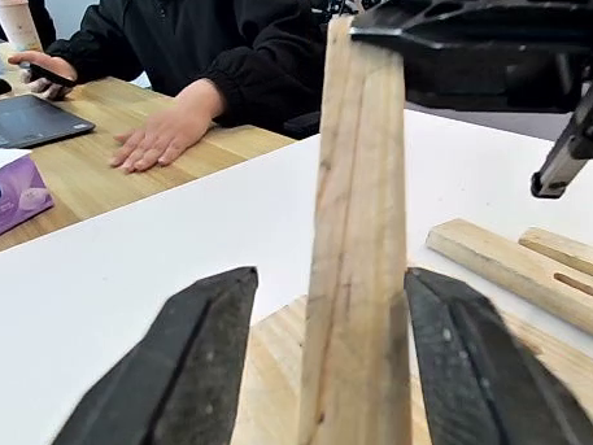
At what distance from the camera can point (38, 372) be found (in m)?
0.254

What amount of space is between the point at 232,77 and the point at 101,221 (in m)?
0.359

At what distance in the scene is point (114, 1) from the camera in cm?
90.7

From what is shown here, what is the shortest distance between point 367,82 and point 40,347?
272 millimetres

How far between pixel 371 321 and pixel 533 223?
32.3cm

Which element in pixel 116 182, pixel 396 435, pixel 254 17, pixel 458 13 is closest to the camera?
pixel 396 435

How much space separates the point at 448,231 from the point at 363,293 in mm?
257

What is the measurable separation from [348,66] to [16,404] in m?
0.261

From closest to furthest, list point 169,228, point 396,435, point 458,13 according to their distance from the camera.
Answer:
point 396,435 → point 458,13 → point 169,228

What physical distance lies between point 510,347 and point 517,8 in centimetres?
10.7

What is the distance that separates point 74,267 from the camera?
34.1 centimetres

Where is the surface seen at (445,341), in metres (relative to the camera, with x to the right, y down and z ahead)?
(0.027, 0.022, 0.070)

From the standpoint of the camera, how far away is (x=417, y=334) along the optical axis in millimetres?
86

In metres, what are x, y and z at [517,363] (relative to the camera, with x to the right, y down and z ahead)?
(0.034, 0.022, 0.058)

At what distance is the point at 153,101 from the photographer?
817 mm

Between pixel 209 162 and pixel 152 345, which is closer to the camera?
pixel 152 345

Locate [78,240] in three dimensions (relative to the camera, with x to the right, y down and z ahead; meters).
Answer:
(-0.198, 0.017, 0.373)

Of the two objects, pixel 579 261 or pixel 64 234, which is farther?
pixel 64 234

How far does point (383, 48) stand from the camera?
134mm

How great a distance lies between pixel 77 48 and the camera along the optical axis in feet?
3.039

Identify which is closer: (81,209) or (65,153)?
(81,209)

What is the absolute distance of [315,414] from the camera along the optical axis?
9.2cm

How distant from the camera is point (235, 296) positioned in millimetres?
86
